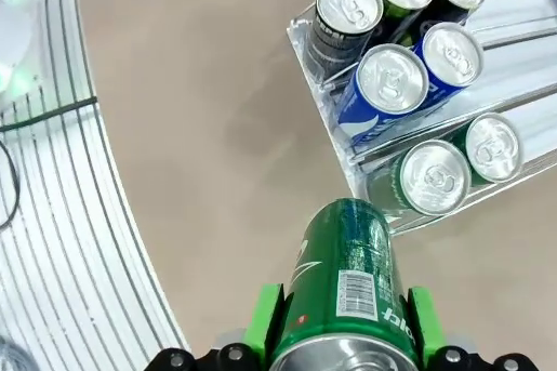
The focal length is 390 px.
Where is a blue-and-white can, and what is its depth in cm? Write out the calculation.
Position in the image: (385, 91)
Opposite edges: (359, 63), (397, 119)
Apparent size = √((397 - 359)² + (119 - 63)²) = 68 px
Physical size ≈ 4.7 cm
Depth = focal length × physical size / apparent size = 390 × 4.7 / 68 = 27.0 cm
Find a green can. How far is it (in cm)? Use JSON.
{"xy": [488, 142], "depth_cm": 26.8}
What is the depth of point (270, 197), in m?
0.381
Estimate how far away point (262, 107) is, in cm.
38.4
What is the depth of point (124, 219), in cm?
47.9
